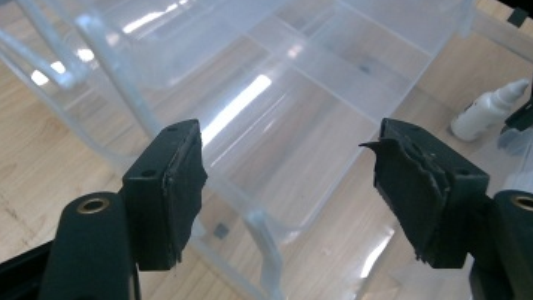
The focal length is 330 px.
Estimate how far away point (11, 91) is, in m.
0.316
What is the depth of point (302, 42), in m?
0.400
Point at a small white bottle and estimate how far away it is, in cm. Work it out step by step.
Position in the image: (487, 111)
Edges: (454, 132), (526, 86)
Span in the image = sqrt((526 - 454)^2 + (132 - 86)^2) = 85 px
True span: about 8.1 cm
Depth = focal length * true span / span in the image = 330 * 8.1 / 85 = 31.4 cm
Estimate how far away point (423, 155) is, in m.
0.084
